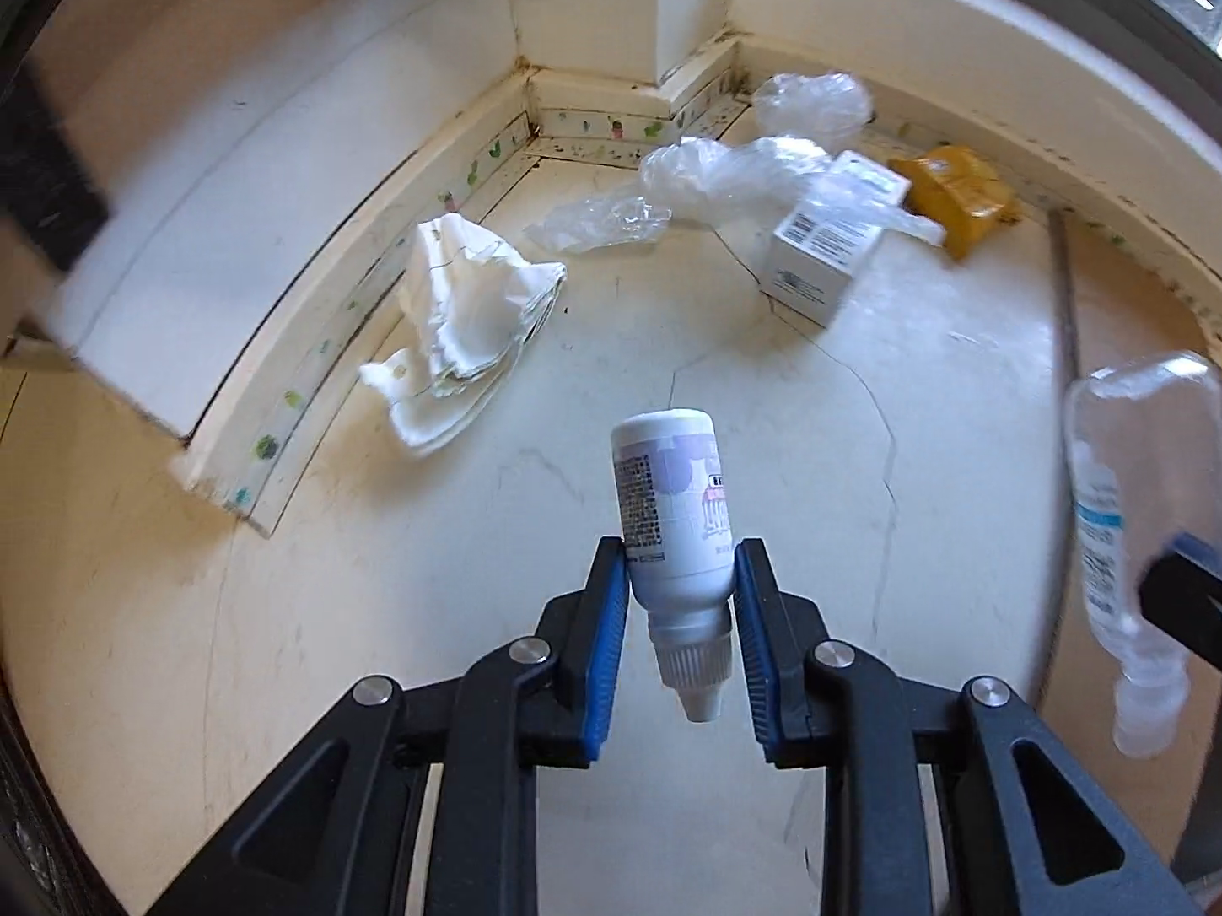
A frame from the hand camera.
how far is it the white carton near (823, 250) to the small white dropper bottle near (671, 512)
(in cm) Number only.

10.5

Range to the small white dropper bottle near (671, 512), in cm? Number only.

10.6

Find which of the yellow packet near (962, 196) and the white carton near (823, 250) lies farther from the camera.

yellow packet

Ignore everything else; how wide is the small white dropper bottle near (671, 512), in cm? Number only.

2.2

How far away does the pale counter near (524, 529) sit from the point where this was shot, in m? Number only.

0.145

